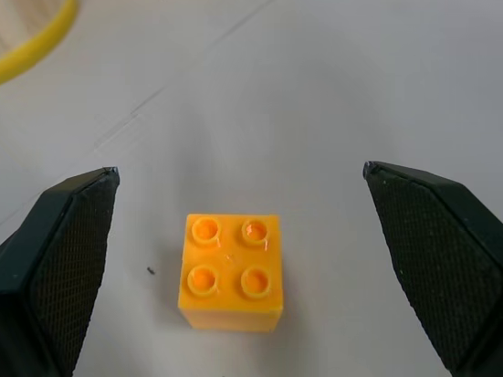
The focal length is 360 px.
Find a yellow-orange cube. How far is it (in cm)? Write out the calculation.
Pixel: (232, 253)
Edge pixels: (181, 271), (281, 274)
Size in the image = √((281 − 181)² + (274 − 271)²) = 100 px
Real size ≈ 3.3 cm
Depth = focal length × real size / size in the image = 360 × 3.3 / 100 = 11.9 cm
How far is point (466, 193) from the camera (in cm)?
7.2
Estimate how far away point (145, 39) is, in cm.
26.3
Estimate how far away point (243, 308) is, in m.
0.112
